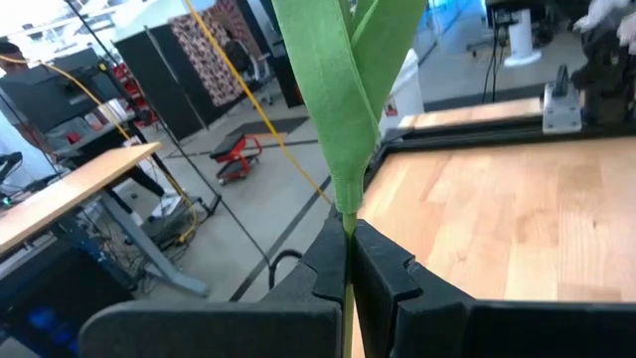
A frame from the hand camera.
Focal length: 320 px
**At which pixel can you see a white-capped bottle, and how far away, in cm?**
There isn't a white-capped bottle in this view.

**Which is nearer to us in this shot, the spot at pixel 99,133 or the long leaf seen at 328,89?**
the long leaf seen at 328,89

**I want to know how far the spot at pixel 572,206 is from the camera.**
roughly 40.7 centimeters

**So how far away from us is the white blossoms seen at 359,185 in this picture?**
No white blossoms in view, so I can't say.

